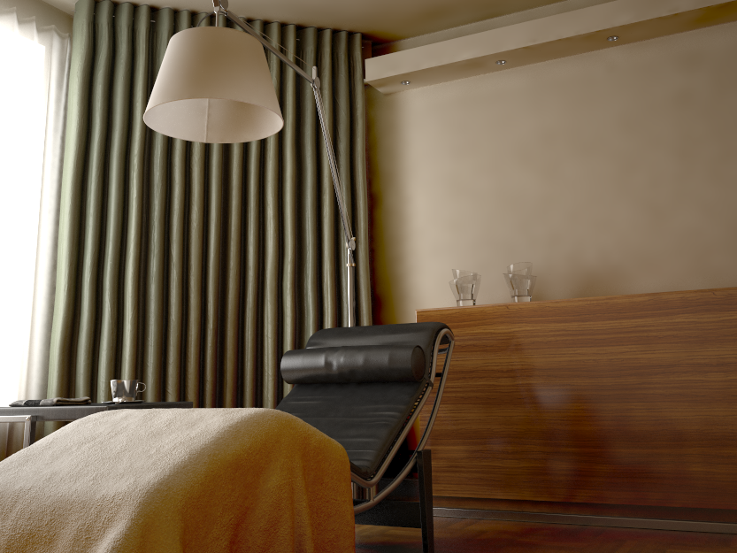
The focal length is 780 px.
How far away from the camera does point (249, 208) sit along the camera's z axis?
396 centimetres

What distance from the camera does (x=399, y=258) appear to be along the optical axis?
4.21m

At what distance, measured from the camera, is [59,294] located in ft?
11.9

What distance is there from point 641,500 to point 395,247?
1.76 meters

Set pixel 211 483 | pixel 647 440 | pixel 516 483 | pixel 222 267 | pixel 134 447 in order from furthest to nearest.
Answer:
pixel 222 267 → pixel 516 483 → pixel 647 440 → pixel 134 447 → pixel 211 483

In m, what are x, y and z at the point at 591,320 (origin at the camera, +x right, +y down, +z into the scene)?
(0.93, 0.18, 3.28)

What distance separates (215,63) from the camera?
236cm

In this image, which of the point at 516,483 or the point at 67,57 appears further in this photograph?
the point at 67,57

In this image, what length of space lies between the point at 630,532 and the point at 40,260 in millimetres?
2749

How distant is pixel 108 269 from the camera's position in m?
3.65

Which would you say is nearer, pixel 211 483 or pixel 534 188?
pixel 211 483

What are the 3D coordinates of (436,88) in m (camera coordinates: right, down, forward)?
(0.37, -1.03, 4.22)

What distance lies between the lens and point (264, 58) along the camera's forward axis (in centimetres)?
252

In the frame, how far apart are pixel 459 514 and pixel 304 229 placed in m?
1.55

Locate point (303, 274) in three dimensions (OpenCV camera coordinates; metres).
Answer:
(-0.33, -0.01, 3.99)

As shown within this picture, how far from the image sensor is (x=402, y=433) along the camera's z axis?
266cm

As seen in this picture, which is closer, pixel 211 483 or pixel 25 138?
pixel 211 483

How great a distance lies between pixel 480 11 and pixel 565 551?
2650 millimetres

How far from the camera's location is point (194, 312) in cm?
377

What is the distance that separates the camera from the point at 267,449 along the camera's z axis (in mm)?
1933

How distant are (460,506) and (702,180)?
5.95 feet

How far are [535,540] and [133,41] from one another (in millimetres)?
2977

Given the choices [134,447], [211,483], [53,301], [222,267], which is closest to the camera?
[211,483]
